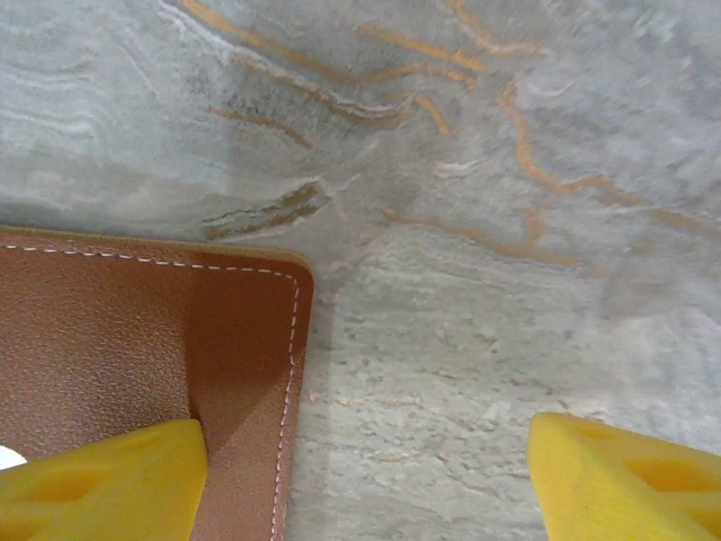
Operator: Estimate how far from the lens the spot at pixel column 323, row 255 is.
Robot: 87 mm
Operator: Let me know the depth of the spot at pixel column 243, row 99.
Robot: 75 mm
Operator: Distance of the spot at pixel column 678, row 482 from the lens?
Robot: 70 mm
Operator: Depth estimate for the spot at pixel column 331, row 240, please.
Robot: 86 mm
